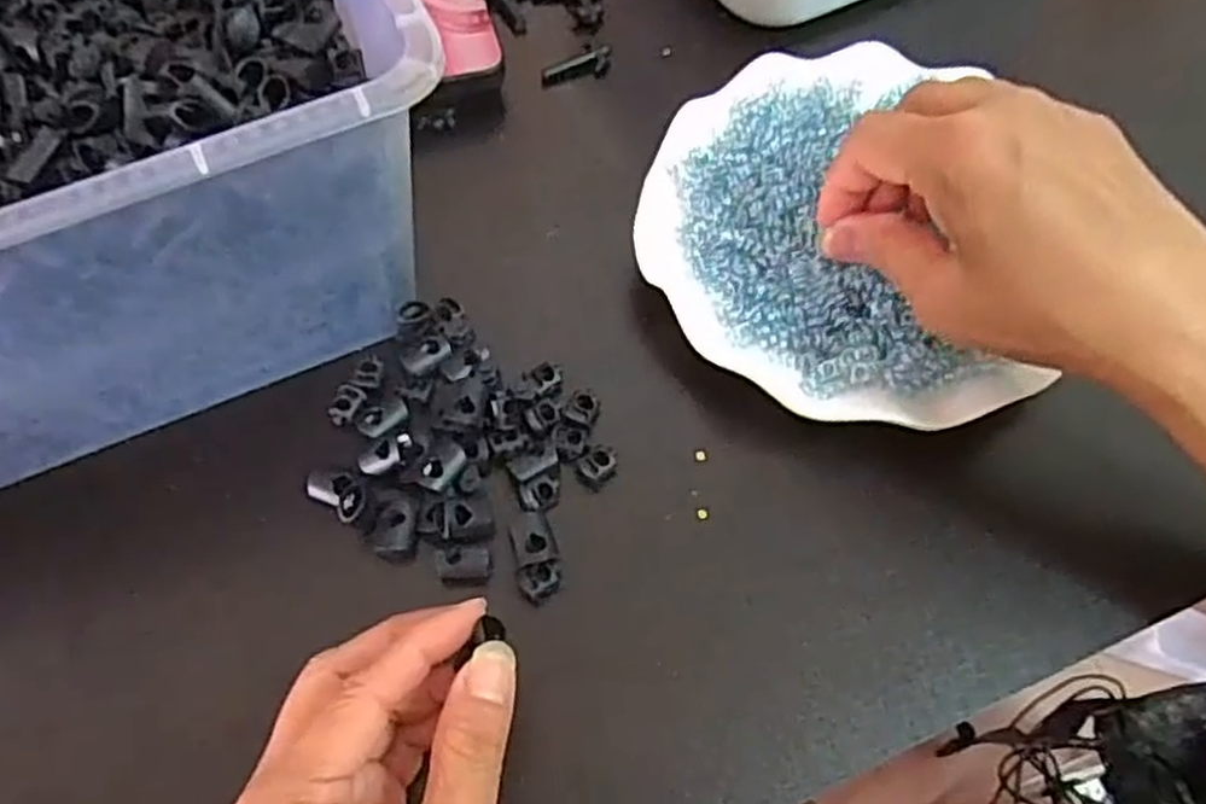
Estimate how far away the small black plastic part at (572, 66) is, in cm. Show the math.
Edges: (541, 73), (611, 59)
Physical size ≈ 3.5 cm
Size in pixels = √((611 - 541)² + (73 - 59)²) = 71 px
Focal length ≈ 900 px
Distance = focal length × physical size / size in pixels = 900 × 3.5 / 71 = 44.4 cm
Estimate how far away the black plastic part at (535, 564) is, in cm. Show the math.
Edges: (526, 511), (542, 603)
Physical size ≈ 3.5 cm
Size in pixels = √((542 - 526)² + (603 - 511)²) = 93 px
Distance = focal length × physical size / size in pixels = 900 × 3.5 / 93 = 33.9 cm
